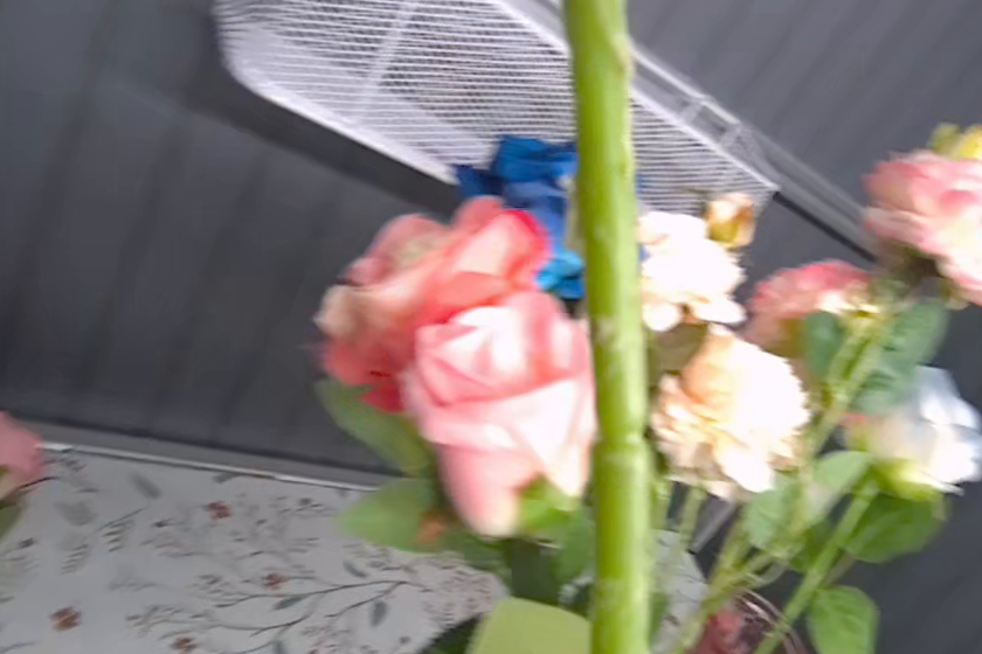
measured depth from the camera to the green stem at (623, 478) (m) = 0.08
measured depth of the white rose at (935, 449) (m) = 0.38
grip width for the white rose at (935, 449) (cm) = 5
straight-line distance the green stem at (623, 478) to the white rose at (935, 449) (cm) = 35
